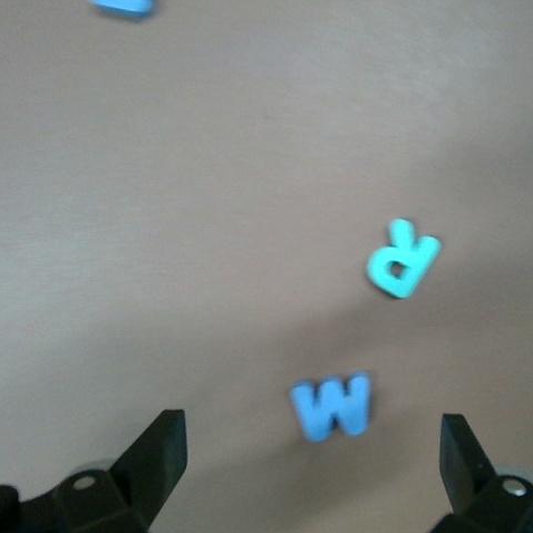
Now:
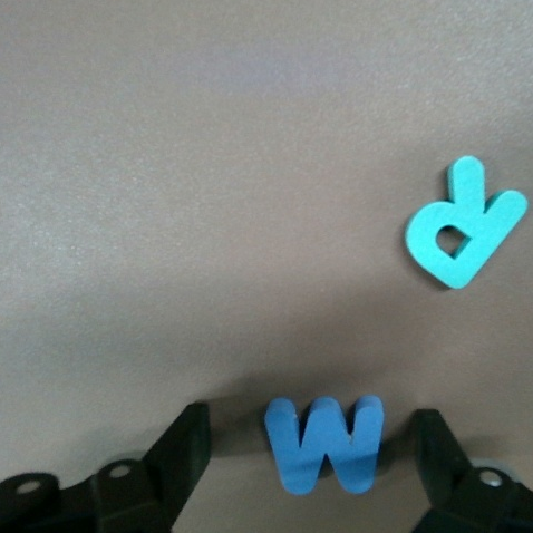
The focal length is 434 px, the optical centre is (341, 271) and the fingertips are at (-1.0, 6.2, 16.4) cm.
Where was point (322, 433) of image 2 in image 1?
[329, 398]
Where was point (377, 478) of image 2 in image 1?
[368, 424]
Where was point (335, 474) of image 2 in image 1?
[340, 425]
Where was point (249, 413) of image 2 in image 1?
[278, 389]
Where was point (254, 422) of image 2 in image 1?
[283, 396]
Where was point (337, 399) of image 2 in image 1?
[337, 376]
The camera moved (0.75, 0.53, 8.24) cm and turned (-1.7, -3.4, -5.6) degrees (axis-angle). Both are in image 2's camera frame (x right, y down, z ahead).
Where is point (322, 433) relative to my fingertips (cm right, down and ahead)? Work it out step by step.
Same point in image 1: (329, 398)
Lens distortion: small
Without the rotation = (329, 398) rotated by (1.7, 3.4, 5.6) degrees = (343, 384)
Disparity in y = 384 - 433 = -49 px
Pixels from centre = 384 - 271 = 113 px
Depth = (focal length · move down - pixels from centre · move ahead) / disparity = (434 · 0.53 - 113 · 8.24) / (-49) = (230.02 - 931.12) / (-49) = -701.1 / (-49) = 14.3 cm
Right of the camera = (x - centre x) · depth / focal length = (322 - 341) · 14.3 / 434 = -0.6 cm
Down from the camera = (y - centre y) · depth / focal length = (433 - 271) · 14.3 / 434 = 5.3 cm
From the fingertips = (right, down, depth) - fingertips = (-0.6, 5.3, 14.3) - (-1.0, 6.2, 16.4) = (0.4, -0.9, -2.1) cm
Would the fingertips close on that exact spot? maybe
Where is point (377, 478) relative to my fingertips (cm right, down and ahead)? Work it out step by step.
Same point in image 1: (368, 424)
Lens distortion: small
Without the rotation = (368, 424) rotated by (1.7, 3.4, 5.6) degrees = (379, 413)
Disparity in y = 413 - 478 = -65 px
Pixels from centre = 413 - 271 = 142 px
Depth = (focal length · move down - pixels from centre · move ahead) / disparity = (434 · 0.53 - 142 · 8.24) / (-65) = (230.02 - 1170.08) / (-65) = -940.06 / (-65) = 14.5 cm
Right of the camera = (x - centre x) · depth / focal length = (377 - 341) · 14.5 / 434 = 1.2 cm
Down from the camera = (y - centre y) · depth / focal length = (478 - 271) · 14.5 / 434 = 6.9 cm
From the fingertips = (right, down, depth) - fingertips = (1.2, 6.9, 14.5) - (-1.0, 6.2, 16.4) = (2.2, 0.7, -1.9) cm
Would the fingertips close on that exact spot? maybe
